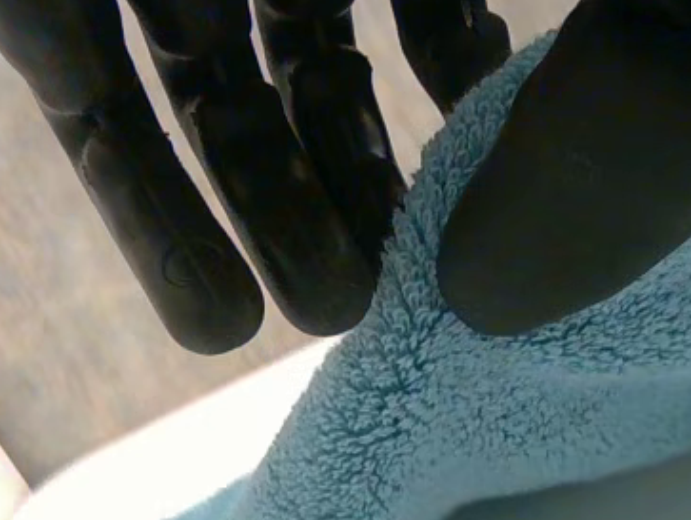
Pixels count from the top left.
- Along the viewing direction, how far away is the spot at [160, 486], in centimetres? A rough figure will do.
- Around 54 centimetres.
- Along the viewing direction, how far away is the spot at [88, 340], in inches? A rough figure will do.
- The camera is 27 inches from the spot at [88, 340].
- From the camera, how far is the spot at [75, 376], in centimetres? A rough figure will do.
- About 70 centimetres.
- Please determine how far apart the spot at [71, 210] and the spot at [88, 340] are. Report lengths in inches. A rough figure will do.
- Close to 5 inches.
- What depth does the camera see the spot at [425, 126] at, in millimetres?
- Estimated at 693 millimetres.
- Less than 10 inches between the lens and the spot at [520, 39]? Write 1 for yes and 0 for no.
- 0
